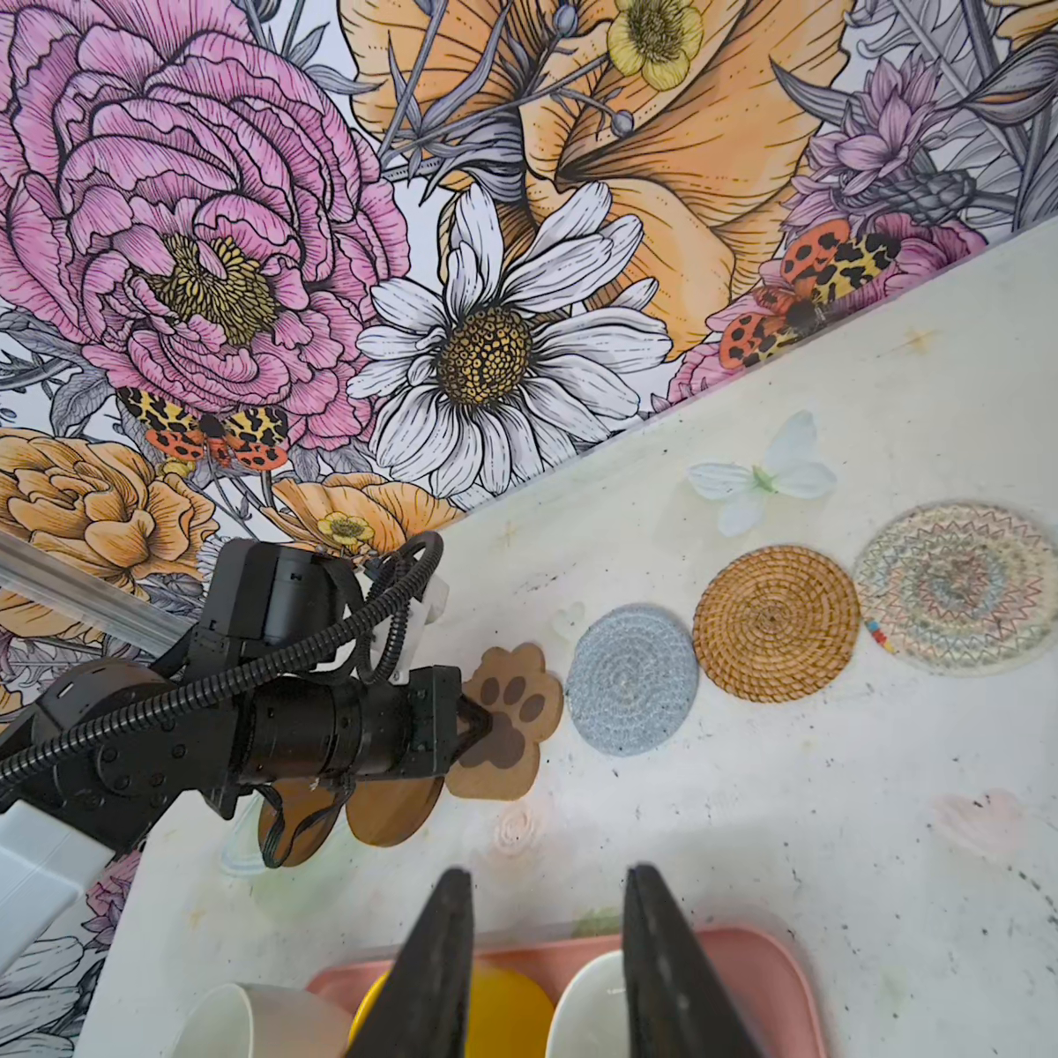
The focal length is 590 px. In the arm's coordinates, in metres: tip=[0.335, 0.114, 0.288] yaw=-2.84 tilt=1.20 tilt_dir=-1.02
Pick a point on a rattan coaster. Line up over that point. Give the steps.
Rattan coaster: at (964, 582)
Spot straight below the gripper: (863, 994)
Gap right in the image ≈ 0.113 m
Gap up in the image ≈ 0.179 m
Image right, in the arm's axes = (cos(yaw), sin(yaw)) = (cos(-2.84), sin(-2.84)) = (-0.955, -0.297)
Image up, in the arm's axes = (-sin(yaw), cos(yaw)) = (0.297, -0.955)
Move = gap right × image right + gap up × image up = 0.113 × (-0.955, -0.297) + 0.179 × (0.297, -0.955) = (-0.055, -0.205) m
Target = tip + move = (0.335, 0.114) + (-0.055, -0.205) = (0.280, -0.091) m
Distance to move = √((-0.055)² + (-0.205)²) = 0.212 m
Lined up already (within 0.02 m)? 0.212 ≥ 0.02, so no
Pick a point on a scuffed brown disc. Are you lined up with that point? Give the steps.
Scuffed brown disc: at (777, 619)
Spot straight below the gripper: (863, 994)
Gap right in the image ≈ 0.008 m (measured parallel to the ground, though from here the point appears left of the landing spot)
Gap up in the image ≈ 0.192 m
Image right, in the arm's axes = (cos(yaw), sin(yaw)) = (cos(-2.84), sin(-2.84)) = (-0.955, -0.297)
Image up, in the arm's axes = (-sin(yaw), cos(yaw)) = (0.297, -0.955)
Move = gap right × image right + gap up × image up = 0.008 × (-0.955, -0.297) + 0.192 × (0.297, -0.955) = (0.049, -0.186) m
Target = tip + move = (0.335, 0.114) + (0.049, -0.186) = (0.384, -0.072) m
Distance to move = √(0.049² + (-0.186)²) = 0.192 m
Lined up (within 0.02 m)? 0.192 ≥ 0.02, so no
